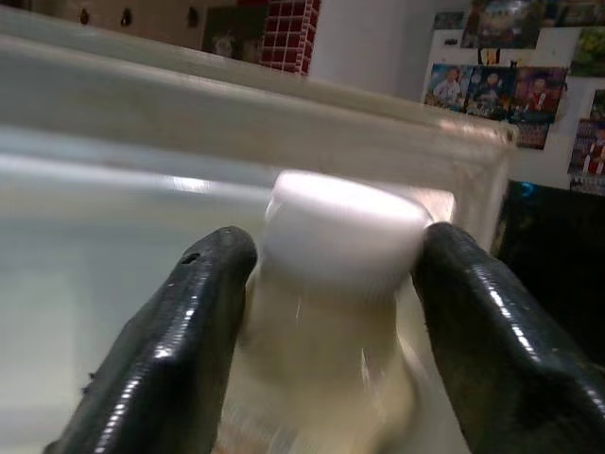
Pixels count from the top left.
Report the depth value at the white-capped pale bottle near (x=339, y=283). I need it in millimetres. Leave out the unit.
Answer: 88
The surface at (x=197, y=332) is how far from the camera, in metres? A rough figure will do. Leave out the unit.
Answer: 0.06
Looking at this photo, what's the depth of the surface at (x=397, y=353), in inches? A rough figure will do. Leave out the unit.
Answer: 3
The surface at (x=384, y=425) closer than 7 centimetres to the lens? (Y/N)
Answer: N.
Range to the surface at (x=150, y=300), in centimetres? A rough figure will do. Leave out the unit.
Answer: 7
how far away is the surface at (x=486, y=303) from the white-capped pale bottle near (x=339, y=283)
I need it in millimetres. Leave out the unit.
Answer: 32
